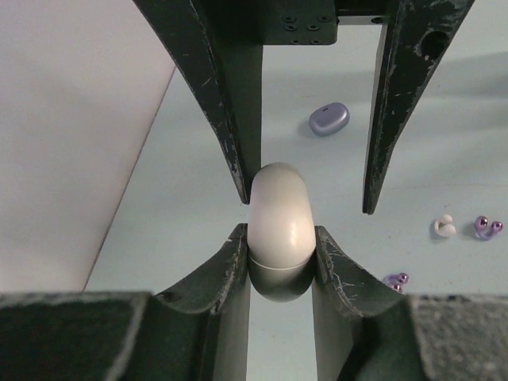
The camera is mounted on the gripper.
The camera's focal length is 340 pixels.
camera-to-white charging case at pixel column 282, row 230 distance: 11 centimeters.
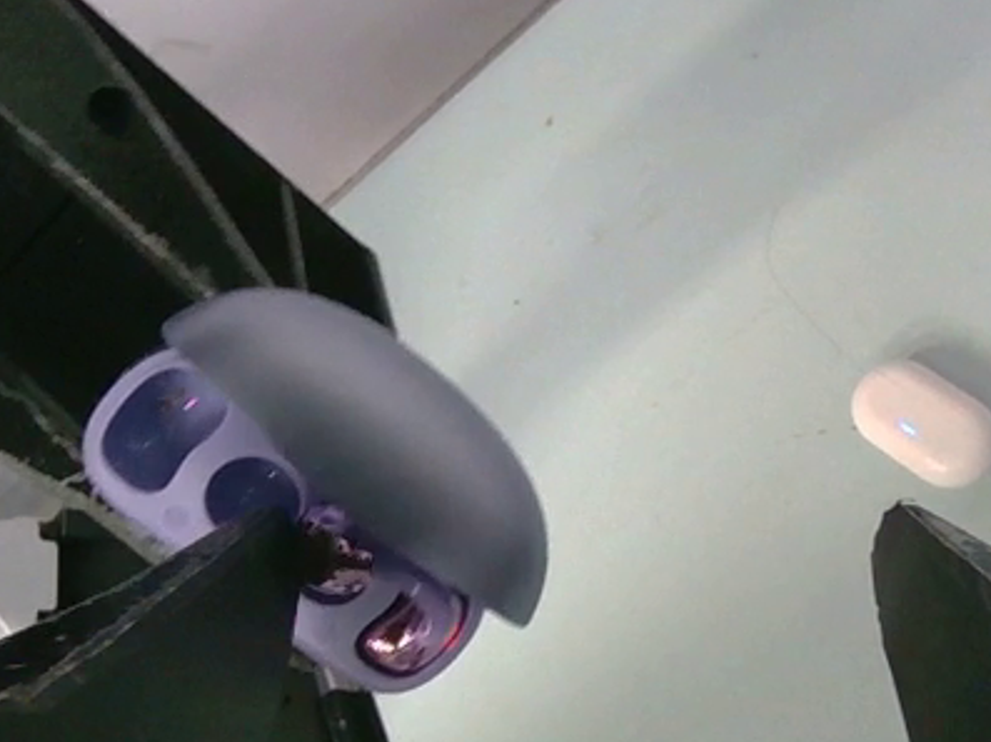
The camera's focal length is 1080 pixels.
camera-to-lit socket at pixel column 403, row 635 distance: 15 centimeters.
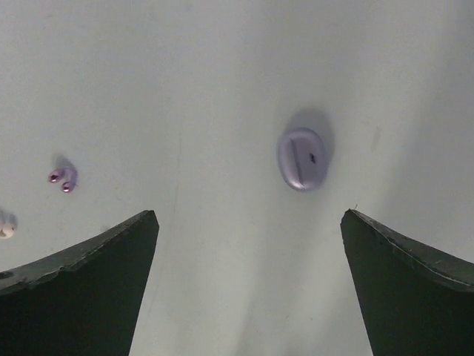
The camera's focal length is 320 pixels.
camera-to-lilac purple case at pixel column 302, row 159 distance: 32 centimeters.
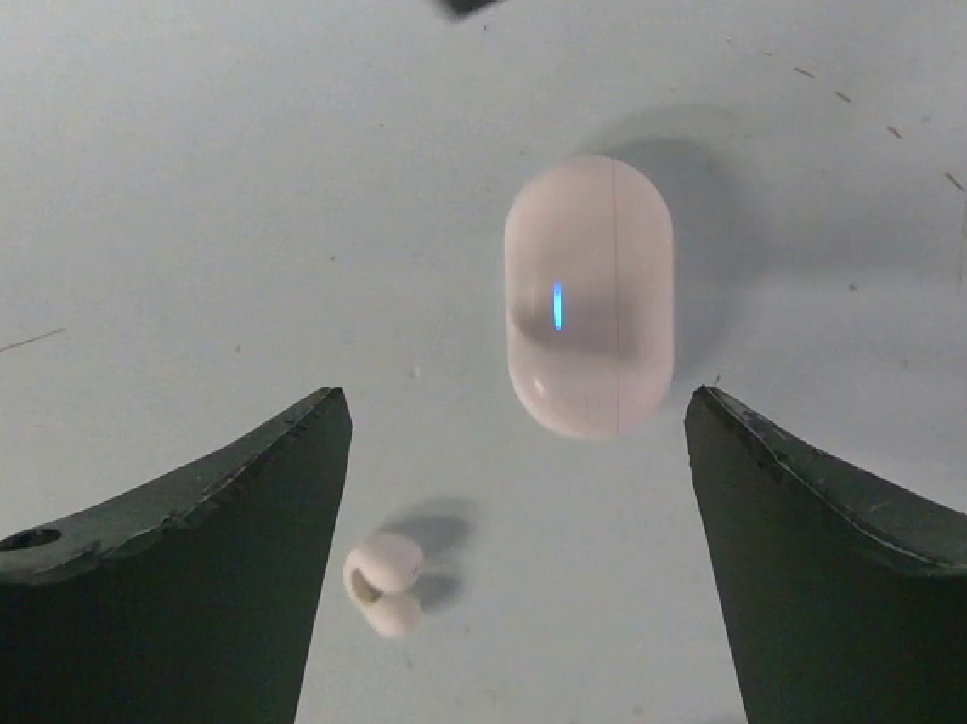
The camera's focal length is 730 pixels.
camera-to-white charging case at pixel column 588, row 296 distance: 19 centimeters.
